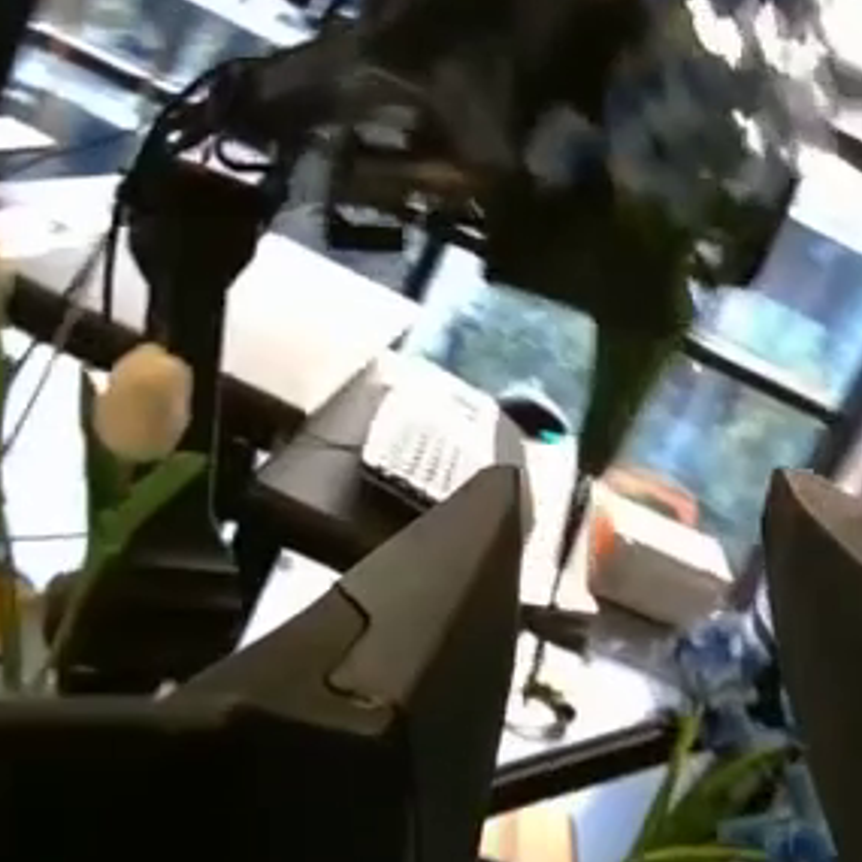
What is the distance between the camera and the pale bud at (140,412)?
around 36.5 cm
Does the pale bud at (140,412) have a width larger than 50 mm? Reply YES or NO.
NO
